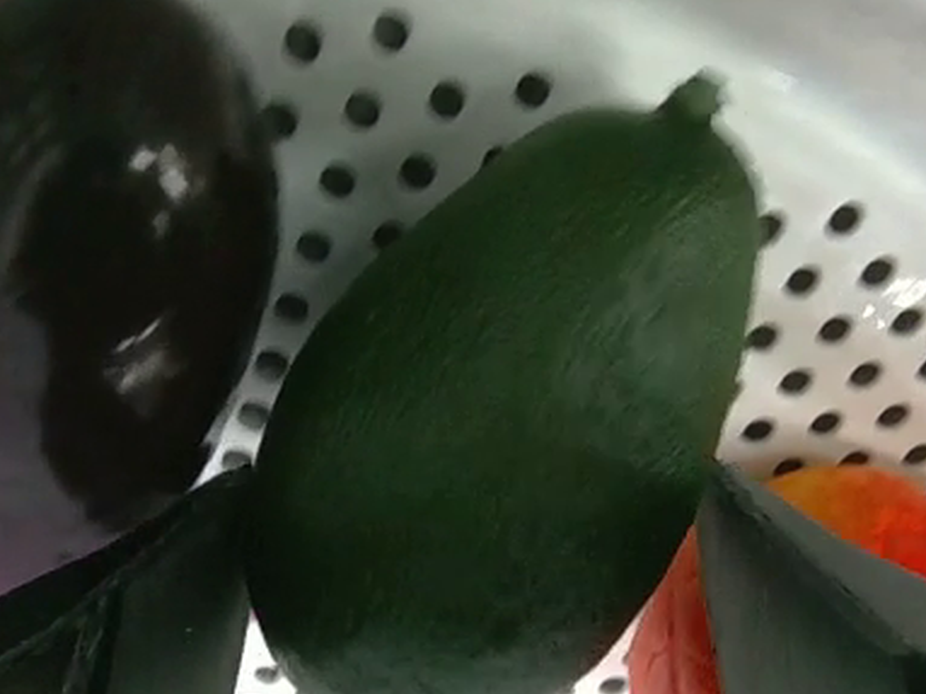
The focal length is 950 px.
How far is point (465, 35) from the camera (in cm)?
12.8
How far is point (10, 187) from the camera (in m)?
0.103
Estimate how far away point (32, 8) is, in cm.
10.1
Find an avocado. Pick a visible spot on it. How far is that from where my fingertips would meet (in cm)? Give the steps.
Where the fingertips would meet: at (477, 487), depth ≈ 14.9 cm
Avocado: at (492, 431), depth ≈ 11.2 cm
Ahead = object depth - fingertip depth = 11.2 - 14.9 = -3.7 cm
Right of the fingertips ≈ 0.2 cm
Down from the fingertips ≈ -1.1 cm
Total distance = √(ahead² + right² + down²) = √((-3.7)² + 0.2² + (-1.1)²) = 3.9 cm
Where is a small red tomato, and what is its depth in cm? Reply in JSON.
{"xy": [878, 511], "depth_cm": 15.2}
